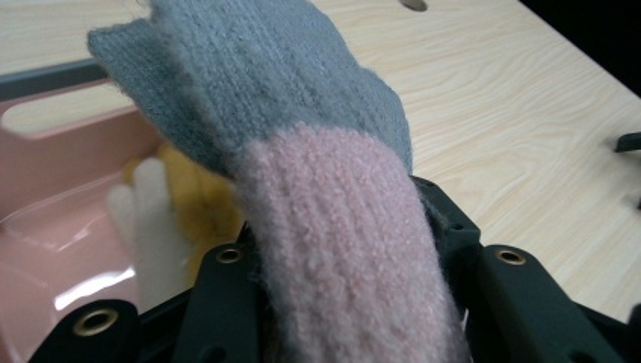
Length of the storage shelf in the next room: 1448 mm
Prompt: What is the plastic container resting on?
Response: A light wood-grain table

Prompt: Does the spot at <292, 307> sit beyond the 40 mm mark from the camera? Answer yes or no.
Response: yes

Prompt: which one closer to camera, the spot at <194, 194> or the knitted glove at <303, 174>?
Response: knitted glove at <303, 174>

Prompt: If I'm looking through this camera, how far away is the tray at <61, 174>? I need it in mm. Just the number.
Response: 201

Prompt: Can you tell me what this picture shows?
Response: A black gripper holds a grey and pink knitted item above a light wood-grain table, with a pink plastic container holding yellow and white items beside it.

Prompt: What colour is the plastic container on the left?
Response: Pink

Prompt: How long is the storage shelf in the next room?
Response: The storage shelf in the next room is 1448 mm long.

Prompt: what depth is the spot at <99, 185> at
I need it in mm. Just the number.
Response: 221

